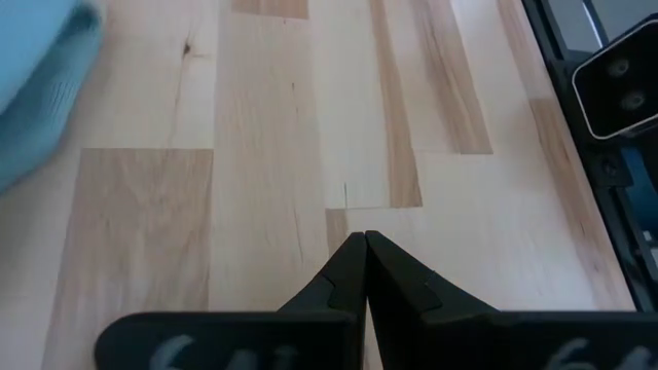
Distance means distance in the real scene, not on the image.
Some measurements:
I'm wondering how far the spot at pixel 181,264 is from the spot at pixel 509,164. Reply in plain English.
Between the spot at pixel 509,164 and the spot at pixel 181,264, the distance is 154 mm.
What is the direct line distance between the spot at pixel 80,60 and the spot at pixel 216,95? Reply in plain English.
The distance separating the spot at pixel 80,60 and the spot at pixel 216,95 is roughly 53 mm.
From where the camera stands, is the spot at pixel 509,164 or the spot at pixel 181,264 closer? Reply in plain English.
Of the spot at pixel 509,164 and the spot at pixel 181,264, the shallower in depth is the spot at pixel 181,264.
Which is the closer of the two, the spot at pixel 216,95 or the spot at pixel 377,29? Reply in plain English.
Of the spot at pixel 377,29 and the spot at pixel 216,95, the one nearer the lens is the spot at pixel 216,95.
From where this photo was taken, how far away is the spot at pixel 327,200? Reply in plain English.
The spot at pixel 327,200 has a depth from the camera of 137 mm.
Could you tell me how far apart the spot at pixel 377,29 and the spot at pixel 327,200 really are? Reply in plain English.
The vector from the spot at pixel 377,29 to the spot at pixel 327,200 has a length of 102 mm.
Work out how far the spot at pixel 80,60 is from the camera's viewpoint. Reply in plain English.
Along the camera's viewing axis, the spot at pixel 80,60 is 130 mm out.
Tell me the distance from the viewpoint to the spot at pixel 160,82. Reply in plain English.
The range from the camera to the spot at pixel 160,82 is 138 mm.
